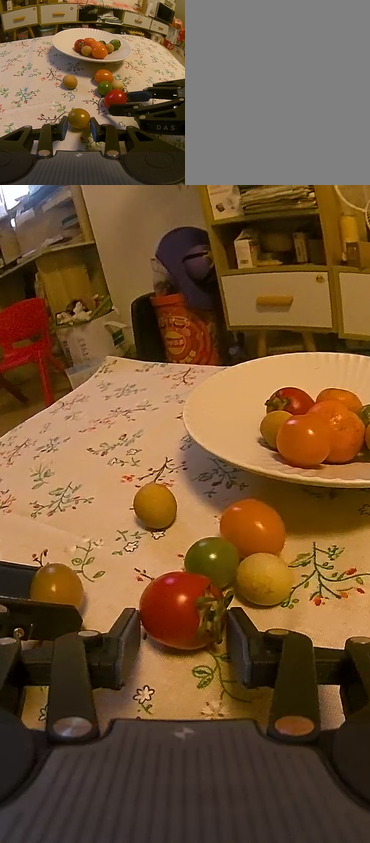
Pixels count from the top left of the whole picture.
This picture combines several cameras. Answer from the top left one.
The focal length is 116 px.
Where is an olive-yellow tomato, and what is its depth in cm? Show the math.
Location: (79, 118)
Edges: (76, 128), (81, 108)
Apparent size = sqrt((81 - 76)**2 + (128 - 108)**2) = 21 px
Actual size ~ 2.7 cm
Depth = focal length * actual size / apparent size = 116 * 2.7 / 21 = 14.9 cm
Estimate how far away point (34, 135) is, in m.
0.091
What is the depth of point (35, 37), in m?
1.119
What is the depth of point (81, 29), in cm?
34.5
